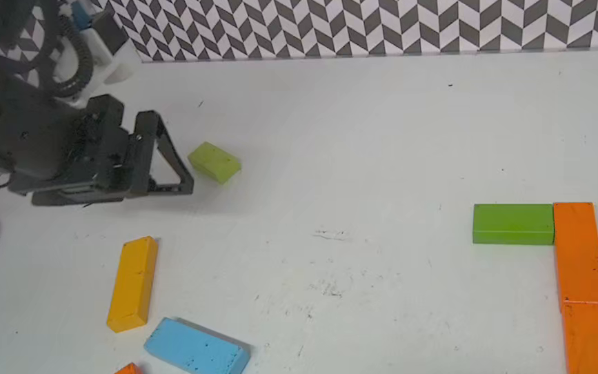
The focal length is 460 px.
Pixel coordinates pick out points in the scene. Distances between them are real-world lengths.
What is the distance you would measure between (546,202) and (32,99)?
0.40 meters

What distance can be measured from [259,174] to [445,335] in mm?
259

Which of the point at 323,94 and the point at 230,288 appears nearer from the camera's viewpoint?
the point at 230,288

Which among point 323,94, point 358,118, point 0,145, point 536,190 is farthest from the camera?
point 323,94

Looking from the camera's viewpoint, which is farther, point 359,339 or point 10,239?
point 10,239

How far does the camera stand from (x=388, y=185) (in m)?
0.44

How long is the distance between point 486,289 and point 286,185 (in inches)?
8.68

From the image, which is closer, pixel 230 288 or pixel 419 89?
pixel 230 288

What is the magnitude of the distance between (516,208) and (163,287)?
0.31m

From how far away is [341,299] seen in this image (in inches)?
14.21

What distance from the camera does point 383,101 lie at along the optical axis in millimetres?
535

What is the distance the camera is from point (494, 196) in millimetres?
392

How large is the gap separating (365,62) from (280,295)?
0.34 metres

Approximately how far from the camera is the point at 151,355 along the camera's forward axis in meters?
0.38

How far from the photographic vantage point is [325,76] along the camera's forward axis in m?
0.61

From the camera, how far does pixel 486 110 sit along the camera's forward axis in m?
0.48

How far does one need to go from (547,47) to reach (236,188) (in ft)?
1.23

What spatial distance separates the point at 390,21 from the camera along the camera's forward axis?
58.4 cm

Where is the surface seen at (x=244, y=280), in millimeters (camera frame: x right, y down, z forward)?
(-46, 78, 403)

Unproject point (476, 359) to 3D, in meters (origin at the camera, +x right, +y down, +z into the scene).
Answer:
(0.120, 0.108, 0.297)

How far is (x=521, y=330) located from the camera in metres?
0.30

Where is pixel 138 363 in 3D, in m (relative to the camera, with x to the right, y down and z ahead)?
(-0.129, 0.136, 0.372)

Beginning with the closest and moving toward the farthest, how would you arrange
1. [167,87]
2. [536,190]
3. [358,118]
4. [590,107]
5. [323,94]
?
[536,190], [590,107], [358,118], [323,94], [167,87]
